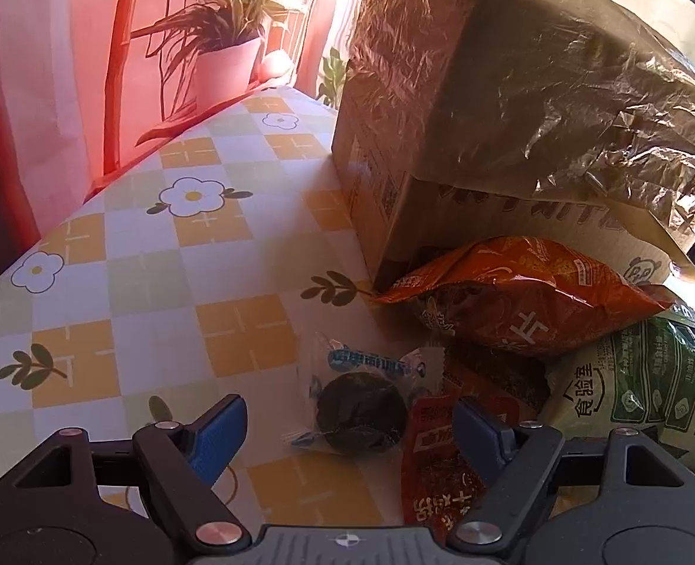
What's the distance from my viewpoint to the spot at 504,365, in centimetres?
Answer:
24 cm
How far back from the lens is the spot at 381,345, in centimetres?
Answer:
28 cm
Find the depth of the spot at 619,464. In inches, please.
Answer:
3 in
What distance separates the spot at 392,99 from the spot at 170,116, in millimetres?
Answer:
297 mm
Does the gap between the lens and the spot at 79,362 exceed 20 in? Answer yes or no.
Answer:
no
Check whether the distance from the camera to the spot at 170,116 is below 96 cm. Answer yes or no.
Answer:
yes
